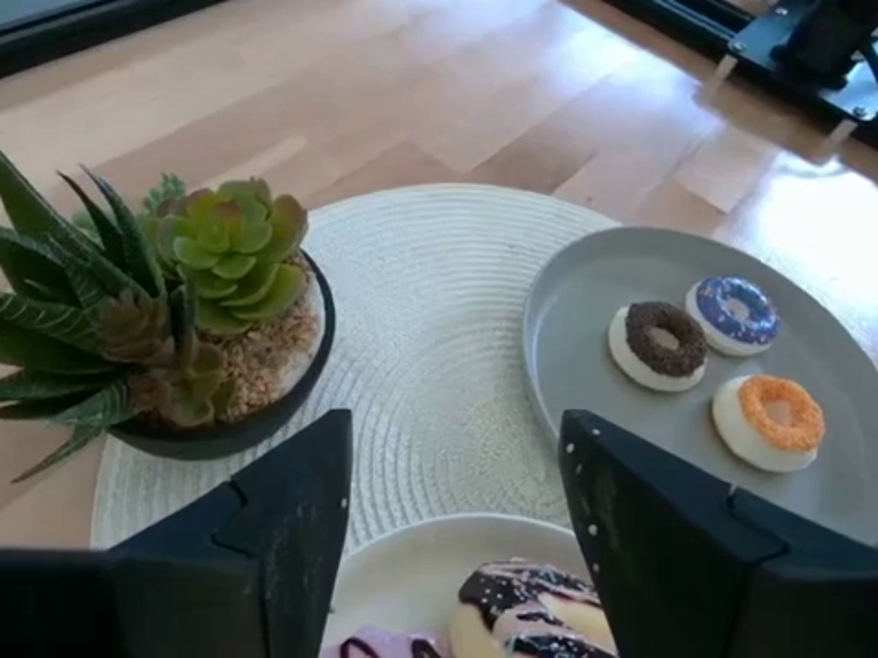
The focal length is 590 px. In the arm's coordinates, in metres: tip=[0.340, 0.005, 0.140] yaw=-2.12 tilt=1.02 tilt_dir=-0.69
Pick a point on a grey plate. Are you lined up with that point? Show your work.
Grey plate: pixel (582, 313)
Going straight down, the gripper lands at: (331, 607)
Offset right in the image ≈ 0.128 m
Offset up in the image ≈ 0.157 m
Image right, in the arm's axes = (cos(yaw), sin(yaw)) = (cos(-2.12), sin(-2.12)) = (-0.522, -0.853)
Image up, in the arm's axes = (-sin(yaw), cos(yaw)) = (0.853, -0.522)
Move = offset right × image right + offset up × image up = 0.128 × (-0.522, -0.853) + 0.157 × (0.853, -0.522) = (0.067, -0.191) m
New position = tip + move = (0.340, 0.005) + (0.067, -0.191) = (0.407, -0.186) m
Distance to move = √(0.067² + (-0.191)²) = 0.202 m
Lined up (within 0.02 m)? 0.202 ≥ 0.02, so no
